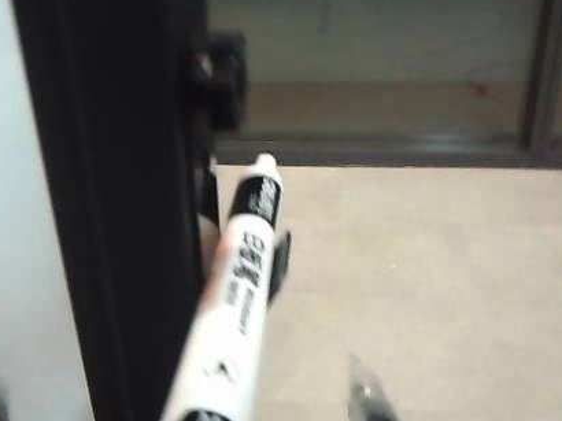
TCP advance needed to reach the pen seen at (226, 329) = 2.6 centimetres.
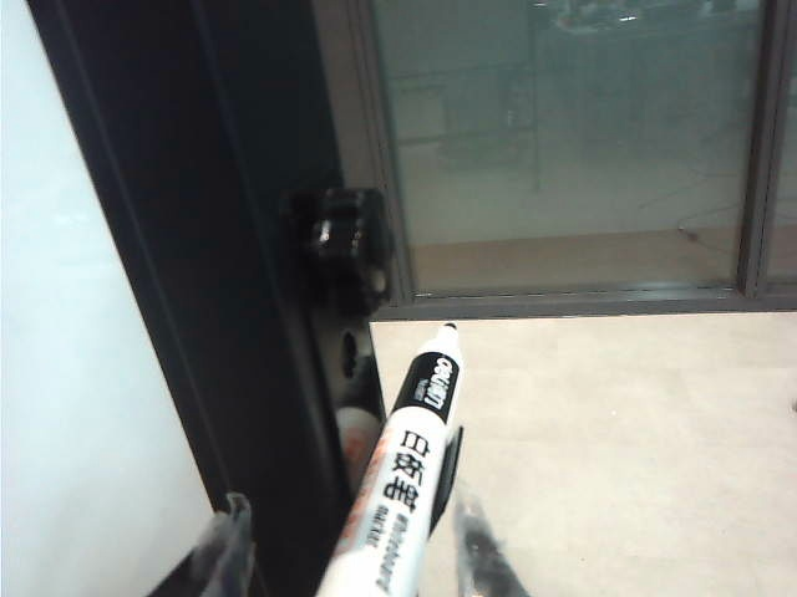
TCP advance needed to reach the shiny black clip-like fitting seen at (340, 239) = 1.9 centimetres.
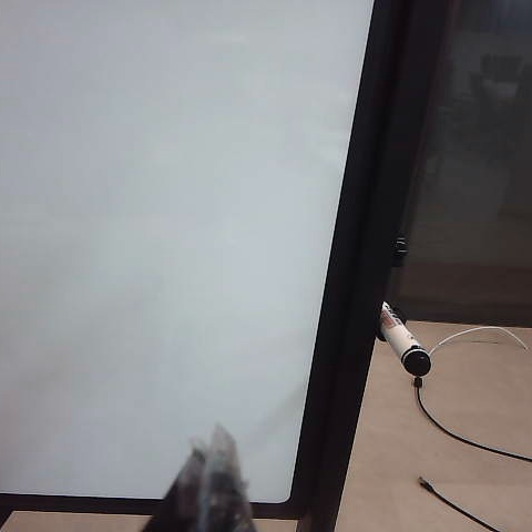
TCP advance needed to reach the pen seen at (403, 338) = 17.3 centimetres.
